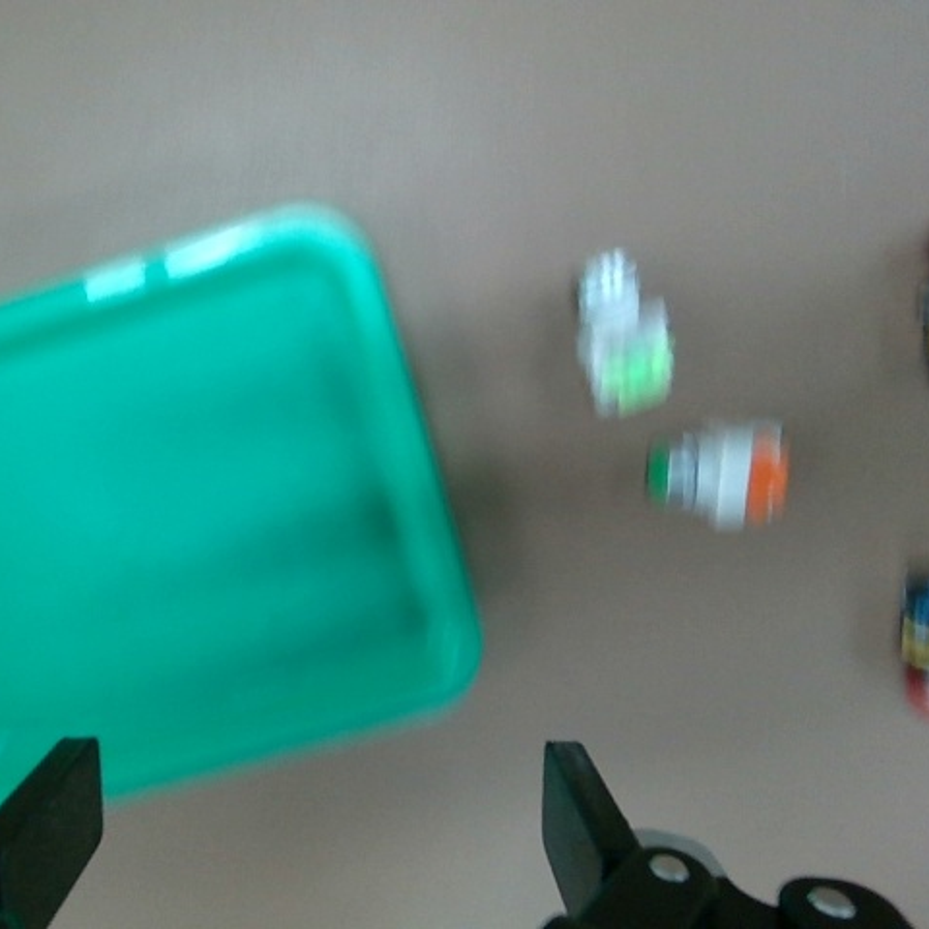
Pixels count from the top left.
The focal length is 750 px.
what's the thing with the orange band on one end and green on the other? It looks like a small, mostly white bottle or container lying on its side, though it's too blurred to be sure.
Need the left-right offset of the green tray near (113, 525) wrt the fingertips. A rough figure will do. left 127 mm
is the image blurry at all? Yes, the small items on the surface look blurred.
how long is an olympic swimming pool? 50 meters
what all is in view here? A green tray, a few small blurry items on a grey-brown surface, and black gripper parts at the bottom edge.
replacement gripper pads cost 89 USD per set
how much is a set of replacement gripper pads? 89 USD
